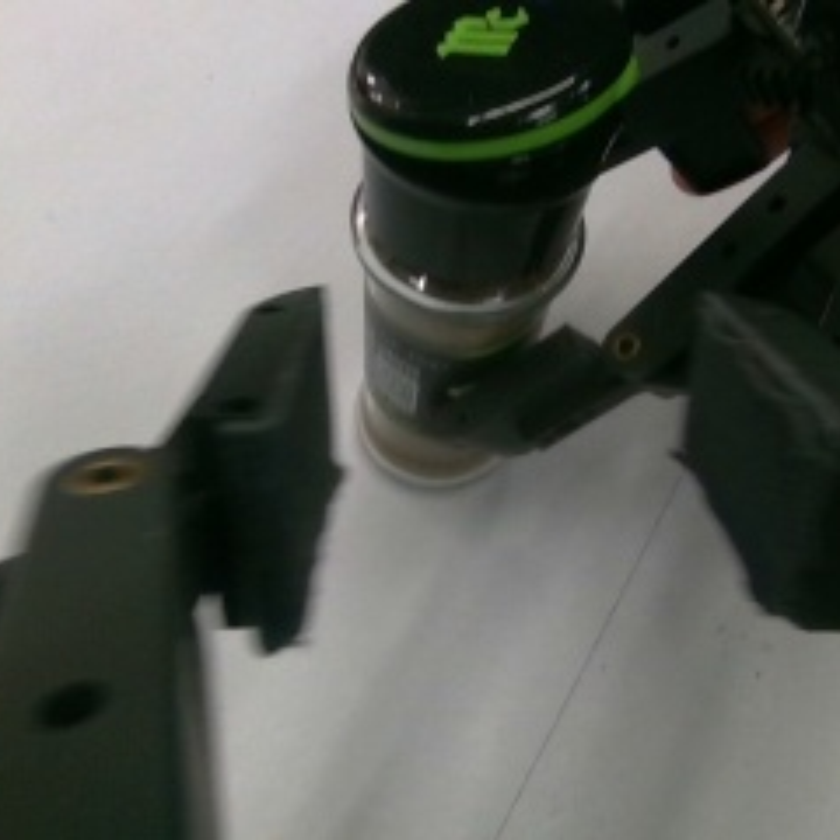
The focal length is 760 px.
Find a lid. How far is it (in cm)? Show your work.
Position in the image: (488, 78)
Edge pixels: (351, 80), (635, 80)
Span in pixels = 635 − 351 = 284 px
Real span ≈ 4.0 cm
Distance = focal length × real span ÷ span in pixels = 760 × 4.0 ÷ 284 = 10.7 cm
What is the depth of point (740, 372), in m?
0.092
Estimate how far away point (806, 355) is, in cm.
8.9
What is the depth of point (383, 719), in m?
0.166
